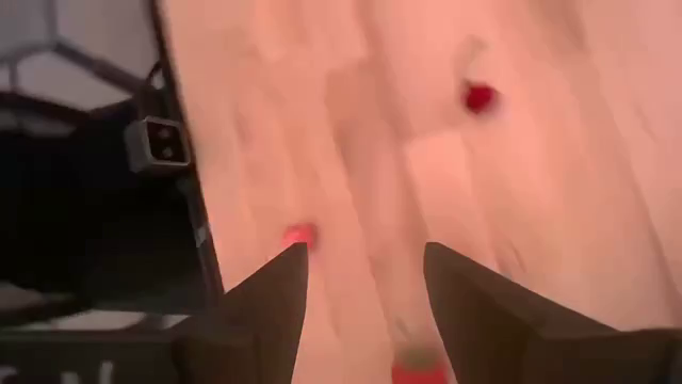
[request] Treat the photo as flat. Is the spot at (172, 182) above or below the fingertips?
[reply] The spot at (172, 182) appears above the fingertips in the photo.
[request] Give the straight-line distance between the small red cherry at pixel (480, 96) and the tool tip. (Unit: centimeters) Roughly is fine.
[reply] The gap is 18 centimeters.
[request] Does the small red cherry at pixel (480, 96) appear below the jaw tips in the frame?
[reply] No.
